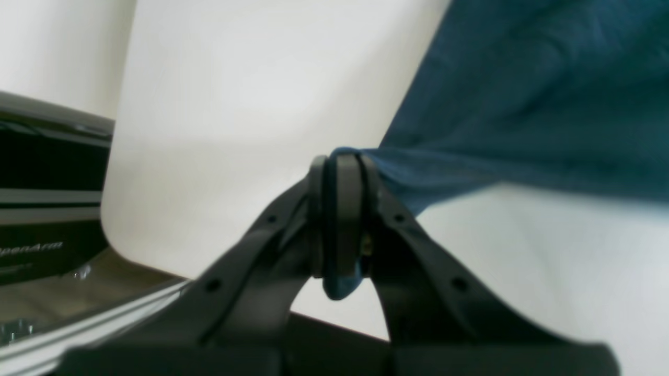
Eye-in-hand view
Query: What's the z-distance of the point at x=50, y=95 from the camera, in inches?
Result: approximately 13.4 in
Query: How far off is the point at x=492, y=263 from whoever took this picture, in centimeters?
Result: approximately 20.2 cm
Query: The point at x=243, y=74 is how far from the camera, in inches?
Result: approximately 9.3 in
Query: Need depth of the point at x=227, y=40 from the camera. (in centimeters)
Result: approximately 23.6 cm
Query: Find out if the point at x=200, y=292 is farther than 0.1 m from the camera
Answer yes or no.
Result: no
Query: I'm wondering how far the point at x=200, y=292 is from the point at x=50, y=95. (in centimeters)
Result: approximately 45.1 cm
